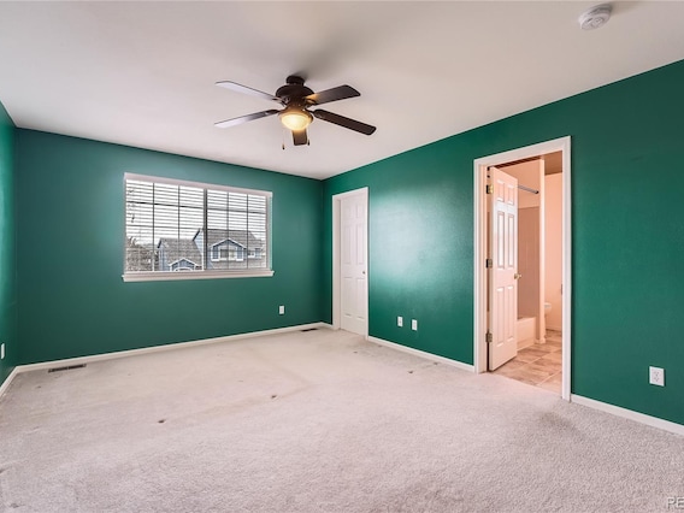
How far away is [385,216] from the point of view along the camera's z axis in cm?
460

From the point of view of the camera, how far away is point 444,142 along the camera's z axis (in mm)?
3789

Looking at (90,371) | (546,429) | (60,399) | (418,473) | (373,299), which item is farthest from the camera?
(373,299)

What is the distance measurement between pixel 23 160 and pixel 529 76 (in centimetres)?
484

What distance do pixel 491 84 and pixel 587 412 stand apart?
259 centimetres

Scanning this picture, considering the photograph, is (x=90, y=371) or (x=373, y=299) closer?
(x=90, y=371)

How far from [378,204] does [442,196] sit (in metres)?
1.08

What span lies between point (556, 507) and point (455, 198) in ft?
9.15

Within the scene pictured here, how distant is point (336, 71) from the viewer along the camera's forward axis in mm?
2407

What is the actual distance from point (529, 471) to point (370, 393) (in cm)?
137

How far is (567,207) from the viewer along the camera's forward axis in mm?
2748

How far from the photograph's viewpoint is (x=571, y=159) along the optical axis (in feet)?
9.00

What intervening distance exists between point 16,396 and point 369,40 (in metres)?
3.93

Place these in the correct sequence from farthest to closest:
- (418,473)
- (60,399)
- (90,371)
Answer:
(90,371), (60,399), (418,473)

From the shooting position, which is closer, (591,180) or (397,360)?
(591,180)

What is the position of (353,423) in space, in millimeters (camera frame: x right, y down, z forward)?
(87, 1184, 2450)

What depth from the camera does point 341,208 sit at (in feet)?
18.5

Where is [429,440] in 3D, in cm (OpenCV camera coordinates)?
(57, 119, 220)

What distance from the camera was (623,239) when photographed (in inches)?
96.9

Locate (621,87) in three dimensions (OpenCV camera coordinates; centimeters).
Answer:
(209, -126, 246)

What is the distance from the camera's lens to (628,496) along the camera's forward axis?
64.4 inches

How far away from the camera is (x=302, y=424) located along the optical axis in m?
2.45

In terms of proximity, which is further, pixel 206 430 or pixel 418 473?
pixel 206 430
